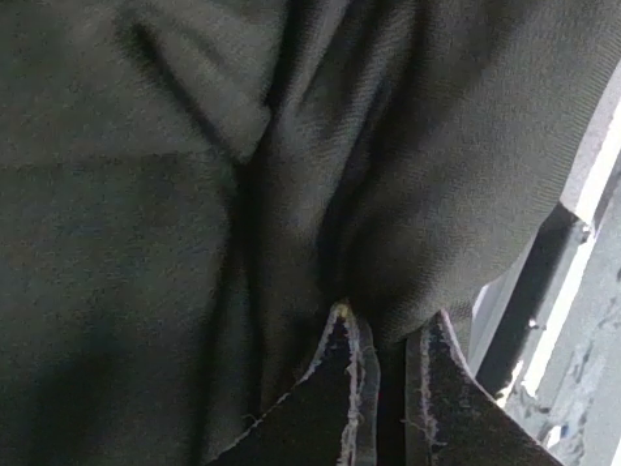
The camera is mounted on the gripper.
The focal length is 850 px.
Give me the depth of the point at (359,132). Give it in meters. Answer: 0.129 m
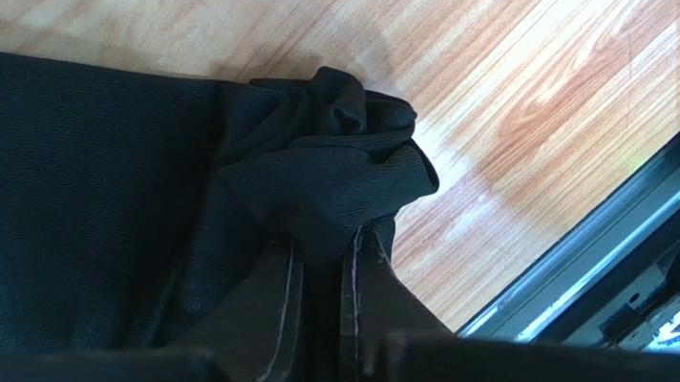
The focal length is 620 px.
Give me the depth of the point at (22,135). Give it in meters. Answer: 0.119 m
